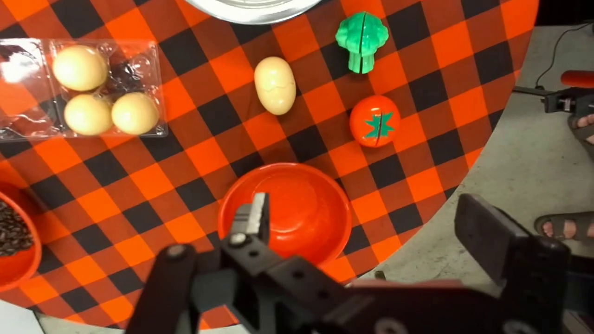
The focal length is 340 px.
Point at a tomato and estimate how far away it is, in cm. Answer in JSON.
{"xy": [374, 123], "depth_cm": 38.5}
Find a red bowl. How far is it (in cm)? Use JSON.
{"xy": [310, 209], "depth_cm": 46.6}
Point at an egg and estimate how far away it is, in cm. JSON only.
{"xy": [273, 73], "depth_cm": 35.6}
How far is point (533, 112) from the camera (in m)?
1.292
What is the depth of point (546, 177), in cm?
139.8
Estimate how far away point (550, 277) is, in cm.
9.2
